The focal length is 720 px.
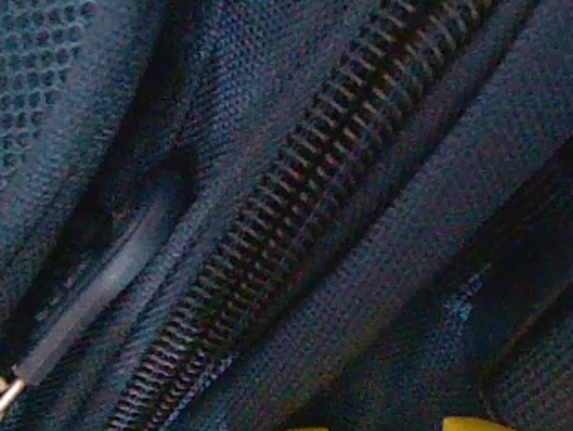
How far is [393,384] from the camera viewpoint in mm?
80

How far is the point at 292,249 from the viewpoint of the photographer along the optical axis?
0.247 ft

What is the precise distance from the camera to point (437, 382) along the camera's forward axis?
0.080 meters

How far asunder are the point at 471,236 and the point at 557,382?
17mm

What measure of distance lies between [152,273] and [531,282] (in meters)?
0.041

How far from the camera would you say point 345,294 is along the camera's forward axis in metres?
0.073

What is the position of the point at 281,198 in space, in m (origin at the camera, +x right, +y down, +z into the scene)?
(0.000, -0.002, 0.073)

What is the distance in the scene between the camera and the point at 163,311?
7.9cm

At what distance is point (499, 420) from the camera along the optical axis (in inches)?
3.01

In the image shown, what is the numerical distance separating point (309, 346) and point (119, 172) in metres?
0.033

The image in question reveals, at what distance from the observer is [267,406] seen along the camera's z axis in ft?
0.263

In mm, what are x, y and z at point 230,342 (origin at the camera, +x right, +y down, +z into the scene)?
(-6, 14, 81)

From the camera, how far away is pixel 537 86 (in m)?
0.061

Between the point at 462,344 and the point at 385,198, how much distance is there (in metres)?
0.020

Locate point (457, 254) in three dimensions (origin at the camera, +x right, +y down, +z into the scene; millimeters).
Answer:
(19, 4, 76)

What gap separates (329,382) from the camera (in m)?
0.079
